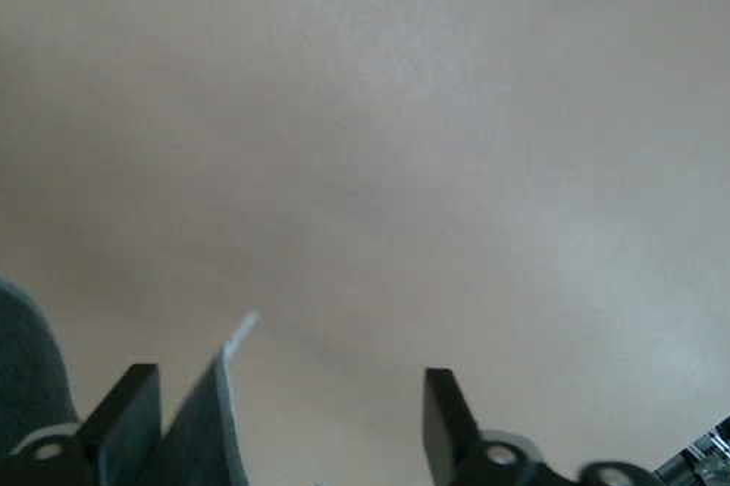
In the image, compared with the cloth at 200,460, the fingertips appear higher.
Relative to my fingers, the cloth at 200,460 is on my left.
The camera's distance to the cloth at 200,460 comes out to 5.6 inches.
